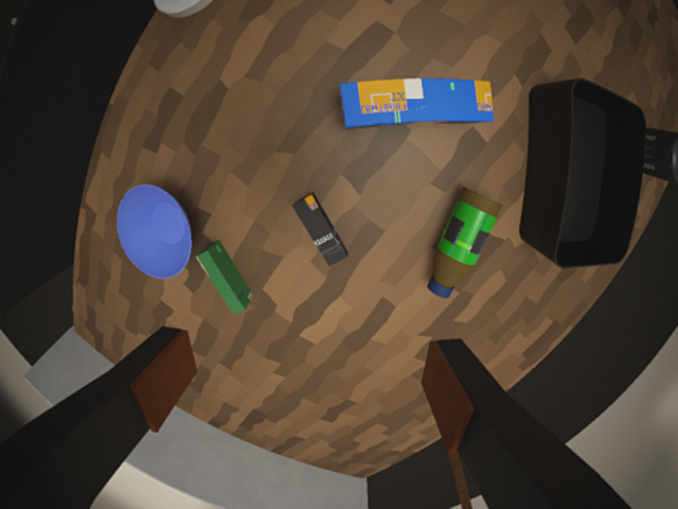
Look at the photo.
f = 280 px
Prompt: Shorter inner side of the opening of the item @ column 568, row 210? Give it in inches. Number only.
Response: 6.0

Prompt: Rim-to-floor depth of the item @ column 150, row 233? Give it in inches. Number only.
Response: 1.5

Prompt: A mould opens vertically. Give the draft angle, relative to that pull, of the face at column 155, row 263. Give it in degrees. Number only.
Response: 36

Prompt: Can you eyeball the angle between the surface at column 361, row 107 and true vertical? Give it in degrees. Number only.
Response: 90

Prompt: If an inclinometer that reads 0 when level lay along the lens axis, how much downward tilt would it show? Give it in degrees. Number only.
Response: 67

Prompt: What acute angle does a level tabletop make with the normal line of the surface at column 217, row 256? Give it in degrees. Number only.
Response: 1

